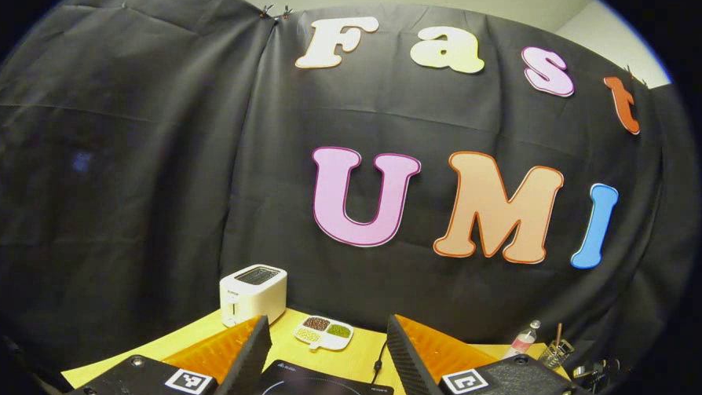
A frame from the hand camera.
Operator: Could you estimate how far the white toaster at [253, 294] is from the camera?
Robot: 21 inches
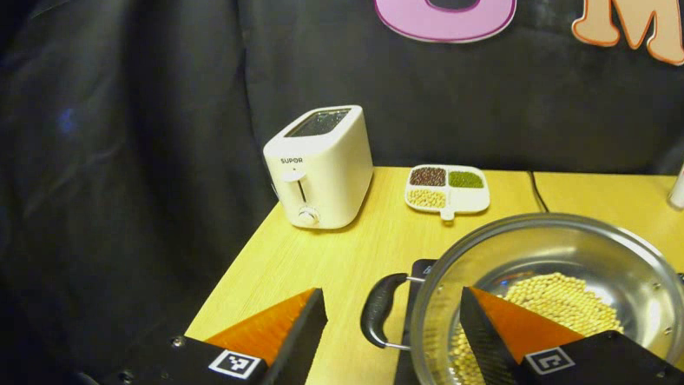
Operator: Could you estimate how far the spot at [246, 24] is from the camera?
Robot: 19 inches
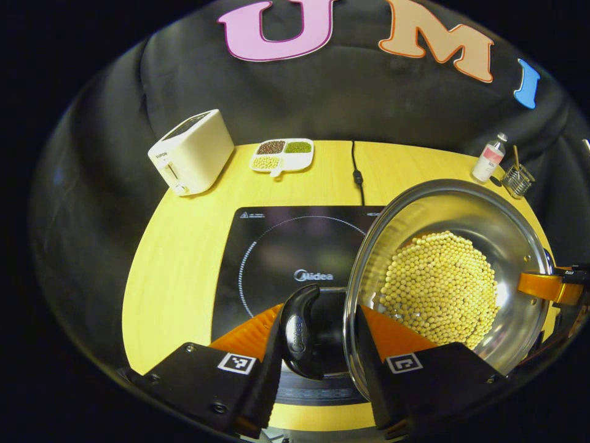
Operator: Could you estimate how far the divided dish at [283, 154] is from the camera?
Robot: 19 inches
